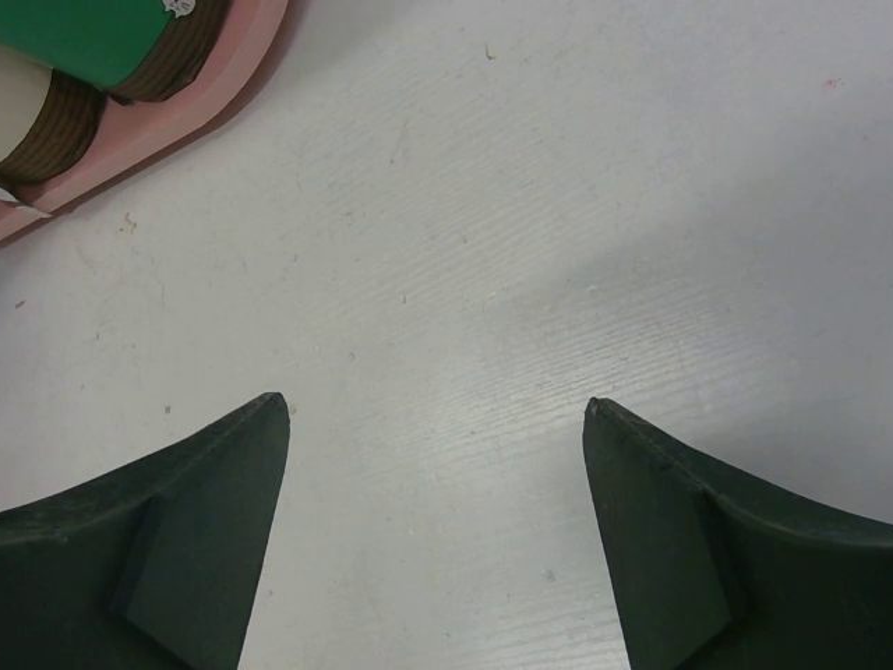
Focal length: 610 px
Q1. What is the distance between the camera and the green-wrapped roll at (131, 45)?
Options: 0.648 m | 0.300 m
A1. 0.300 m

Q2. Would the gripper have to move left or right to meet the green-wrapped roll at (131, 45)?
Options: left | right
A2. left

